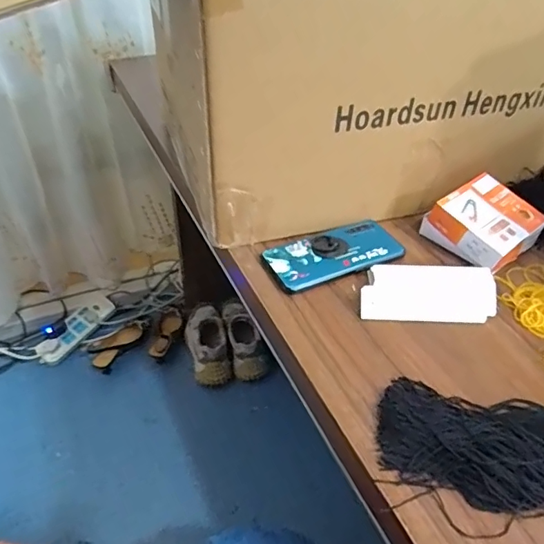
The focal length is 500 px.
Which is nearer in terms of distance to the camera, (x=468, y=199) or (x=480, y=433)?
(x=480, y=433)

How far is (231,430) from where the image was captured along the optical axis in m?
1.242

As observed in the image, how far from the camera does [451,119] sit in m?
0.564

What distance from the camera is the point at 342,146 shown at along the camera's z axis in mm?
543

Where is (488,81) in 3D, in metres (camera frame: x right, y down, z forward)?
(0.237, -0.209, 0.545)

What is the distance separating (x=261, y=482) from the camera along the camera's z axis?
1.166 meters

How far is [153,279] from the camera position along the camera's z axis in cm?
157.7

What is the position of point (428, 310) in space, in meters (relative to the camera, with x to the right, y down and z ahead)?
(0.161, 0.040, 0.514)

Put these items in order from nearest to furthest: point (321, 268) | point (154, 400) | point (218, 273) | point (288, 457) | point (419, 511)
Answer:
point (419, 511)
point (321, 268)
point (288, 457)
point (154, 400)
point (218, 273)

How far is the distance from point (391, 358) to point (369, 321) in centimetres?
4.7

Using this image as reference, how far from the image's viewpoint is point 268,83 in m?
0.476

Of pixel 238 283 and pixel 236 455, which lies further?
pixel 236 455

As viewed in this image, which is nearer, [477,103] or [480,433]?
[480,433]

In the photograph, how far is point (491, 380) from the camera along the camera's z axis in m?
0.457

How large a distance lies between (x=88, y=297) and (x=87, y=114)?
577 mm

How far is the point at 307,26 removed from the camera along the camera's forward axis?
1.462 ft

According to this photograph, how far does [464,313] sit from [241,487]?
0.850 m

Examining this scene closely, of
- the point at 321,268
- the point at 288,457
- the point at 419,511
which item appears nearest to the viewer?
the point at 419,511

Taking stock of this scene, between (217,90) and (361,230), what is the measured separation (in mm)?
248

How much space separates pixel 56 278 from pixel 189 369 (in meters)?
0.467

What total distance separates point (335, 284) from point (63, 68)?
88.9 centimetres

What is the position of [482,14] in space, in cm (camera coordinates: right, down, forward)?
(20.4, -25.0, 48.3)

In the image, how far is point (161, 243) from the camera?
59.18 inches
